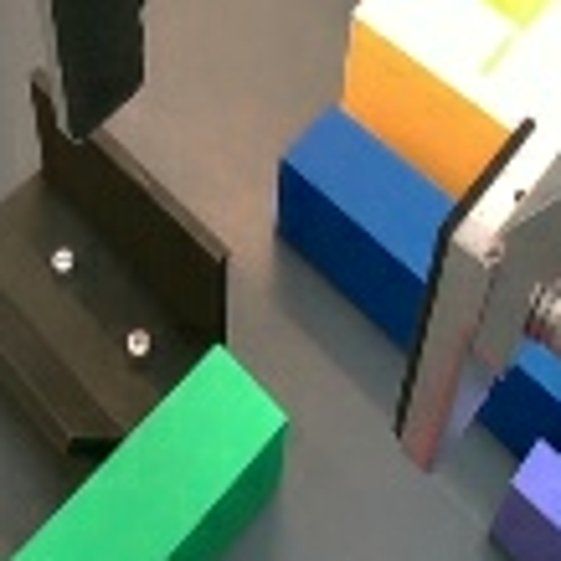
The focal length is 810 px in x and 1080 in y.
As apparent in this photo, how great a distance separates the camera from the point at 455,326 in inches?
4.96

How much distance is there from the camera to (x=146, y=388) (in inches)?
13.17

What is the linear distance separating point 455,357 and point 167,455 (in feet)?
0.577

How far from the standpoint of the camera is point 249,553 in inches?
12.17

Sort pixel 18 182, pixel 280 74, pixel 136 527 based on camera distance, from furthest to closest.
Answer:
pixel 280 74
pixel 18 182
pixel 136 527

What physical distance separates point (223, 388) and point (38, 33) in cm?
23.3

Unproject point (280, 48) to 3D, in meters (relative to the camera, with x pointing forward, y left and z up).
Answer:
(0.460, 0.001, 0.095)

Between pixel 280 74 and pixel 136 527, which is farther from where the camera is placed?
pixel 280 74

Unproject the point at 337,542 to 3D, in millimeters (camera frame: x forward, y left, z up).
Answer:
(314, -22, -78)

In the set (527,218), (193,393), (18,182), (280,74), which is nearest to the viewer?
(527,218)

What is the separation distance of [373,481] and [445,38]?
0.517 ft

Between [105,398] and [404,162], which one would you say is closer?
[105,398]

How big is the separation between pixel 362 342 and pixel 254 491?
0.085 m

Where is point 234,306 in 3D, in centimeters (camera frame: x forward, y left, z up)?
(36.9, 2.2, -0.9)

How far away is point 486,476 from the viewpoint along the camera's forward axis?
334 millimetres

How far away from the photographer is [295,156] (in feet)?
1.200

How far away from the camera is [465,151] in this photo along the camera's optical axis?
37.6 cm

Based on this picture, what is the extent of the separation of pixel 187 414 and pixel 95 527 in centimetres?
4.8

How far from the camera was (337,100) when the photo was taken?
1.448 feet

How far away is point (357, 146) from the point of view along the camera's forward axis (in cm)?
37.1

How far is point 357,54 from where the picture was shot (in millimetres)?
399

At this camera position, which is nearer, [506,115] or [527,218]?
[527,218]
